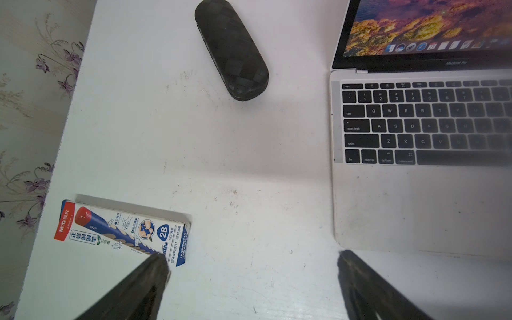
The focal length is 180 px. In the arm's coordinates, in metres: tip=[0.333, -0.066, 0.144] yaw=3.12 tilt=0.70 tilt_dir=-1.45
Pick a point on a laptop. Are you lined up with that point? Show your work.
Laptop: at (415, 210)
Spot straight below the gripper: (265, 225)
Gap right in the picture ≈ 0.173 m
Gap up in the picture ≈ 0.019 m
Picture right, in the arm's axes = (cos(yaw), sin(yaw)) = (cos(3.12), sin(3.12)) = (-1.000, 0.022)
Picture up, in the arm's axes = (-sin(yaw), cos(yaw)) = (-0.022, -1.000)
Move = gap right * picture right + gap up * picture up = 0.173 * (-1.000, 0.022) + 0.019 * (-0.022, -1.000) = (-0.173, -0.015) m
New position = tip + move = (0.333, -0.066) + (-0.173, -0.015) = (0.160, -0.081) m
Distance to move = sqrt((-0.173)^2 + (-0.015)^2) = 0.174 m
Lined up (within 0.02 m)? 0.174 >= 0.02, so no
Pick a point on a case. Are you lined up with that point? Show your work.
Case: at (231, 50)
Spot straight below the gripper: (265, 225)
Gap right in the picture ≈ -0.040 m
Gap up in the picture ≈ 0.213 m
Picture right, in the arm's axes = (cos(yaw), sin(yaw)) = (cos(3.12), sin(3.12)) = (-1.000, 0.022)
Picture up, in the arm's axes = (-sin(yaw), cos(yaw)) = (-0.022, -1.000)
Move = gap right * picture right + gap up * picture up = -0.040 * (-1.000, 0.022) + 0.213 * (-0.022, -1.000) = (0.035, -0.214) m
New position = tip + move = (0.333, -0.066) + (0.035, -0.214) = (0.368, -0.280) m
Distance to move = sqrt(0.035^2 + (-0.214)^2) = 0.217 m
Lined up (within 0.02 m)? 0.217 >= 0.02, so no
